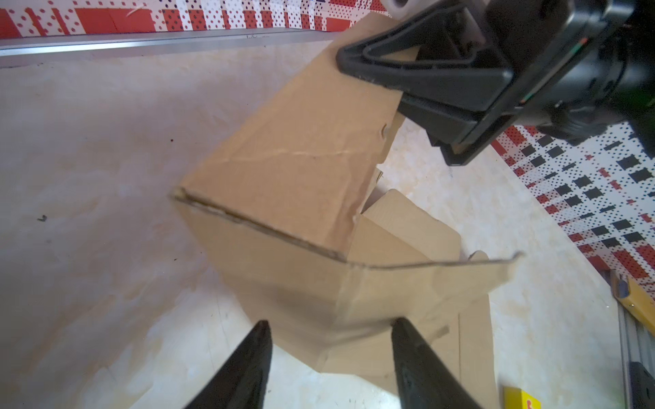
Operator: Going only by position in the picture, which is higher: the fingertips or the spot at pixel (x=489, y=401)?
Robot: In the picture, the fingertips appear higher than the spot at pixel (x=489, y=401).
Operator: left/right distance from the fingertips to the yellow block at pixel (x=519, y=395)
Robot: Looks like 198 mm right.
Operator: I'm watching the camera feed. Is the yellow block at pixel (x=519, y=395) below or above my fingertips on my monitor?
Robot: The yellow block at pixel (x=519, y=395) appears below the fingertips in the picture.
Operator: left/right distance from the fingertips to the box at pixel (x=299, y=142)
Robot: Looks like 12 mm left.
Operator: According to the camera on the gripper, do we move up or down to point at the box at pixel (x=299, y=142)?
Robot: Go up to aim at the box at pixel (x=299, y=142).
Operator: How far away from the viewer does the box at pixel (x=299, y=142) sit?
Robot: Maybe 89 mm.
